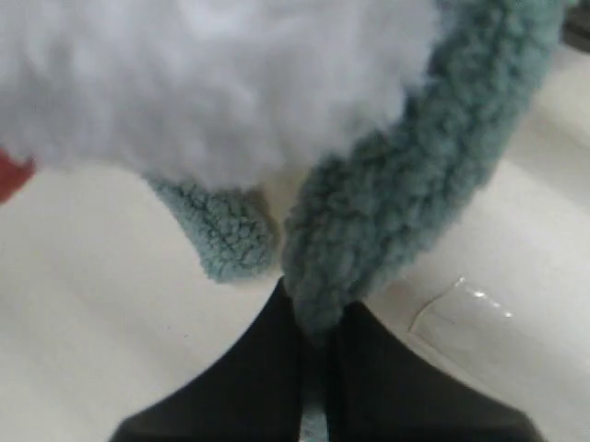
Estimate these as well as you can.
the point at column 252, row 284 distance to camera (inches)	7.4
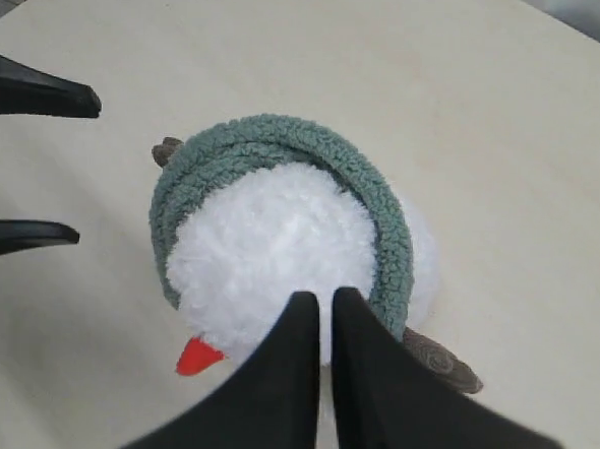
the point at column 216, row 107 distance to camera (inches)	18.5
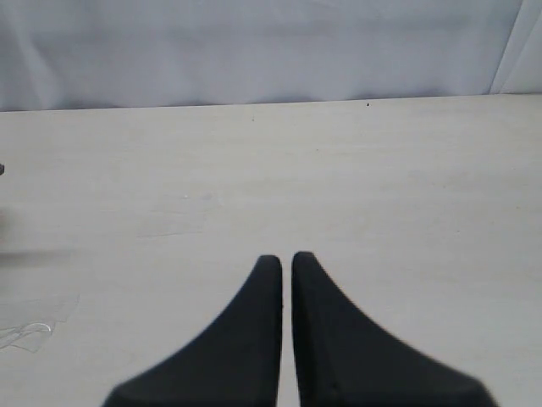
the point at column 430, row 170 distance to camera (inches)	20.0
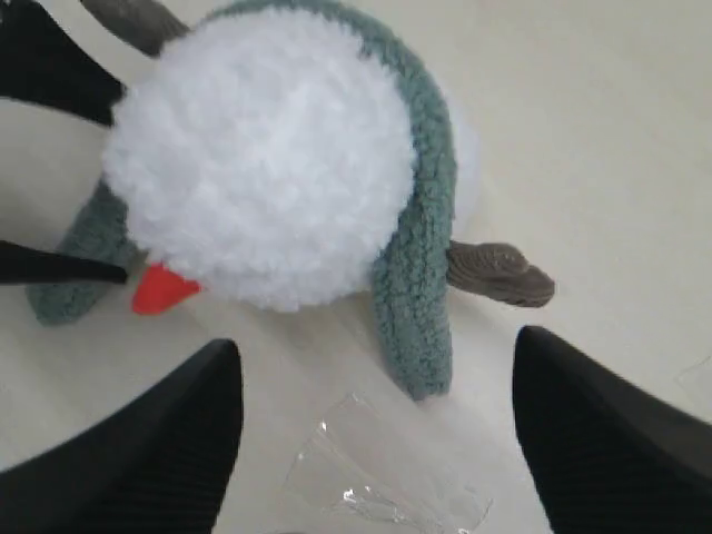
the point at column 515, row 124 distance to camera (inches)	13.5
